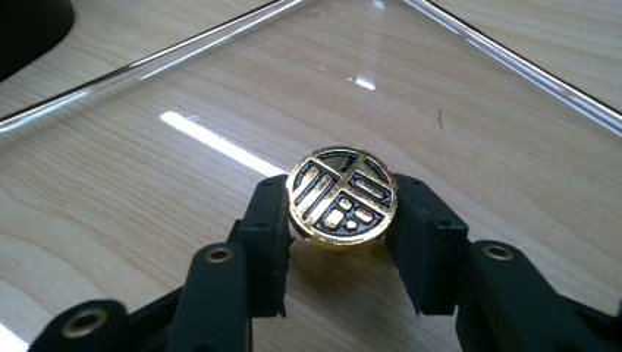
The round gold knob sits 8.4 cm from the camera.
The physical width of the round gold knob comes out to 2.7 cm.
